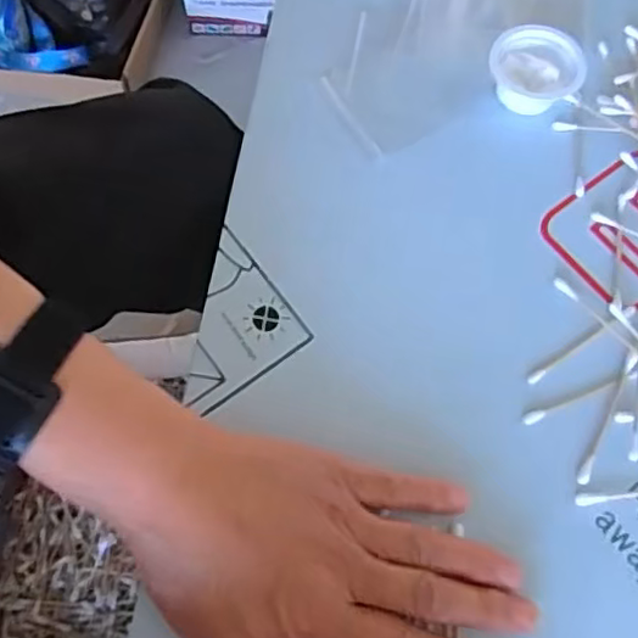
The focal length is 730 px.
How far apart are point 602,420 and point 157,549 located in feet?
0.706

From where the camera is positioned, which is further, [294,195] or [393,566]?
[294,195]

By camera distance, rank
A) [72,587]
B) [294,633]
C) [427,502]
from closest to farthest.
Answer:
[294,633], [427,502], [72,587]

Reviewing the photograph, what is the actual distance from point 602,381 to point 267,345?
0.169m

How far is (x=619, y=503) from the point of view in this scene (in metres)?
0.356

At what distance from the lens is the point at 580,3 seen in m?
0.452

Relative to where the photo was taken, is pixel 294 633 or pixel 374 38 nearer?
pixel 294 633

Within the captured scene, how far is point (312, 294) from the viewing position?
39.4cm

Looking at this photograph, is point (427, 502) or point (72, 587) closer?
point (427, 502)

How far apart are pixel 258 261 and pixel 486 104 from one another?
0.170 metres

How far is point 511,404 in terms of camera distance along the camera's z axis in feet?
1.223

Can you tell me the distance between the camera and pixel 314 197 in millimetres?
413

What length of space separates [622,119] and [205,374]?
28.0cm

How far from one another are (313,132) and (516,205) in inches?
4.93

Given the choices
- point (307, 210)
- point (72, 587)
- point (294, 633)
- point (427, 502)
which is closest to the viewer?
point (294, 633)

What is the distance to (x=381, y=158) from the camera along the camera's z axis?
0.421m

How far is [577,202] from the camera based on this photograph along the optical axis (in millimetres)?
412

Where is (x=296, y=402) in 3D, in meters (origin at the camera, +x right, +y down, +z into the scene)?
(-0.011, 0.040, 0.374)

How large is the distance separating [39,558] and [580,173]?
0.573 meters

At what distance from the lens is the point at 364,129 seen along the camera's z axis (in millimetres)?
426

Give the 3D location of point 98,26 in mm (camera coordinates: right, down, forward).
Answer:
(-297, -393, 931)

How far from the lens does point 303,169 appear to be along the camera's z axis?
417 mm

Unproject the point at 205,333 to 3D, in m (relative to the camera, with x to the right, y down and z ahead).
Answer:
(-0.059, 0.006, 0.384)
